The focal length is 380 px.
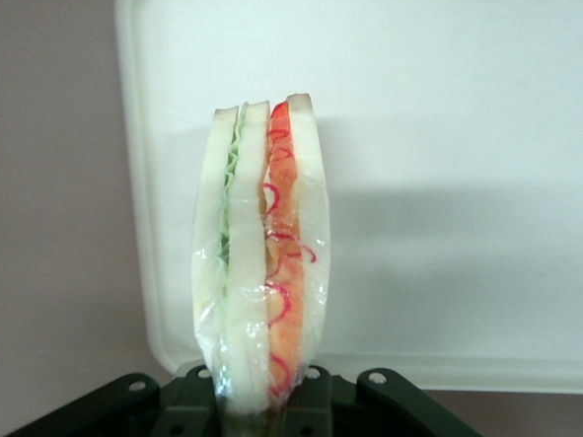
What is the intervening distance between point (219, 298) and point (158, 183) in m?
0.15

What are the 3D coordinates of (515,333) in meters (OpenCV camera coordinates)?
(0.150, 0.077, 0.255)

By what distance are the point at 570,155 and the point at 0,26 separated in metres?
0.35

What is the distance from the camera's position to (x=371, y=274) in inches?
9.86

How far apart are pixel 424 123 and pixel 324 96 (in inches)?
2.43

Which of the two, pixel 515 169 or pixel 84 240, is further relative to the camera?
pixel 84 240

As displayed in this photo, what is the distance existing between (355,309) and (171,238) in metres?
0.13

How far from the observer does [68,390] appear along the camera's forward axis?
28.7 cm

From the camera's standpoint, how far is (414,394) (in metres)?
0.11

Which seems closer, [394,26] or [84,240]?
[394,26]

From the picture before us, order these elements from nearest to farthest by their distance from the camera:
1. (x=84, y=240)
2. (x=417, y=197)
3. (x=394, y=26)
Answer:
1. (x=394, y=26)
2. (x=417, y=197)
3. (x=84, y=240)

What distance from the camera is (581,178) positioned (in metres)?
0.23

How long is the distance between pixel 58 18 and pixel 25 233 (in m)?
0.14

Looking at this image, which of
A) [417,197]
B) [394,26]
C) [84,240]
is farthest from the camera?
[84,240]

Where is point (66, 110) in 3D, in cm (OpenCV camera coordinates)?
(-14.1, -6.7, 23.8)

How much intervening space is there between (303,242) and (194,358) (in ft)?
0.63

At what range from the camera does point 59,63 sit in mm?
231

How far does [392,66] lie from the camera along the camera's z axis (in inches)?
8.66

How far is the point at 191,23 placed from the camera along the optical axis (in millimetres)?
219

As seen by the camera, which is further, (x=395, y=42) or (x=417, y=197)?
(x=417, y=197)

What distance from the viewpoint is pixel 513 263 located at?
244 millimetres

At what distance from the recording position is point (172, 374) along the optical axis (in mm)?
277

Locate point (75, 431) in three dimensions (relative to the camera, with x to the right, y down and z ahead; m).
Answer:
(-0.053, 0.053, 0.093)
